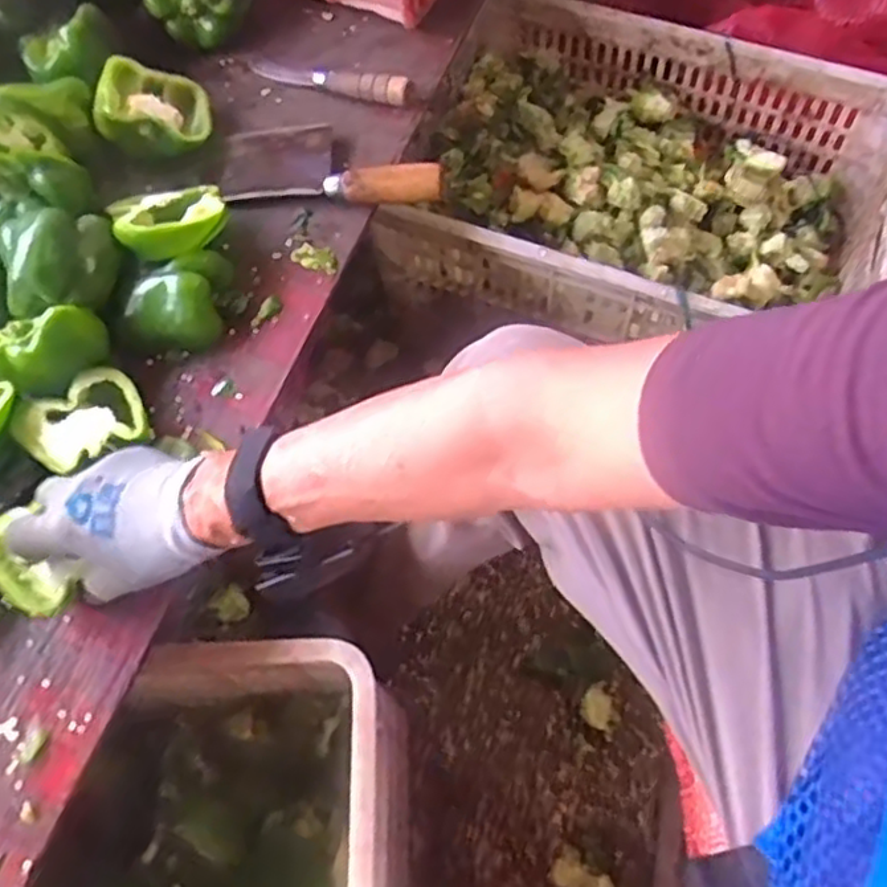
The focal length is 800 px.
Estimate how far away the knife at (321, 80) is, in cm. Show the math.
Edges: (254, 73), (412, 93)
Real size across the line of sight ~ 14.9 cm
Apparent size = sqrt((412 - 254)**2 + (93 - 73)**2) = 159 px
Depth = focal length * real size / apparent size = 800 * 14.9 / 159 = 75.0 cm
